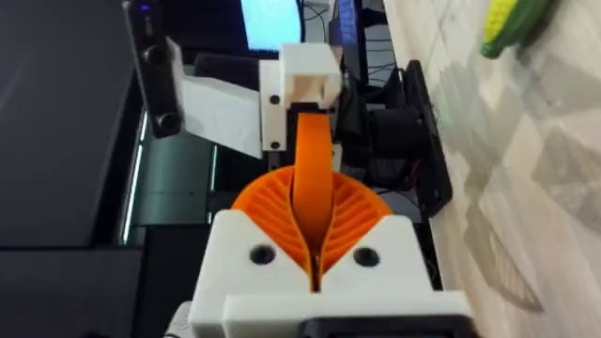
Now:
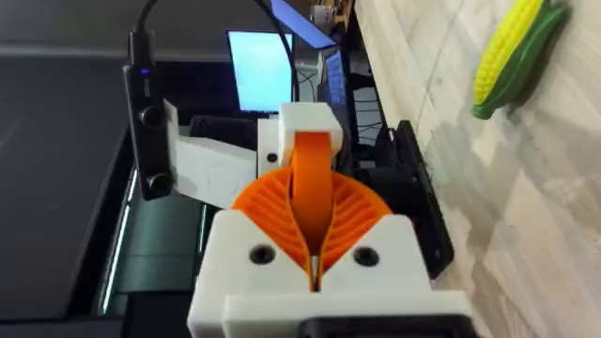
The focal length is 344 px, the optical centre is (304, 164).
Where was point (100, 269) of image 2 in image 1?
[119, 205]
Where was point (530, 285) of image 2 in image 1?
[519, 224]
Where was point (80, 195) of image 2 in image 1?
[93, 134]
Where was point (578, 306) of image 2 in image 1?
[561, 242]
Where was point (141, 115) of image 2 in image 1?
[144, 54]
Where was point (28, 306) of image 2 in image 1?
[55, 236]
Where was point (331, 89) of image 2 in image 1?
[341, 27]
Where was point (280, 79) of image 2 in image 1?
[288, 16]
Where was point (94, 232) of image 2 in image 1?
[109, 169]
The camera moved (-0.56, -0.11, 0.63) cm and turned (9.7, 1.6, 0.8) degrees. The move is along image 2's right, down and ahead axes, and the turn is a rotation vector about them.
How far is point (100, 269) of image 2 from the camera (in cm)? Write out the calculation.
Match in image 1: (119, 205)
Lens distortion: small
Without the rotation = (119, 205) rotated by (-9.7, -1.6, -0.8) degrees = (100, 270)
Shift in y = 270 - 269 = 1 px, too small to triangulate
Estimated depth: about 244.3 cm
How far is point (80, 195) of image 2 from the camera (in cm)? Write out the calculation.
Match in image 1: (93, 134)
Lens distortion: small
Without the rotation = (93, 134) rotated by (-9.7, -1.6, -0.8) degrees = (79, 195)
Shift in x = 79 - 80 = -1 px, too small to triangulate
Estimated depth: about 246.1 cm
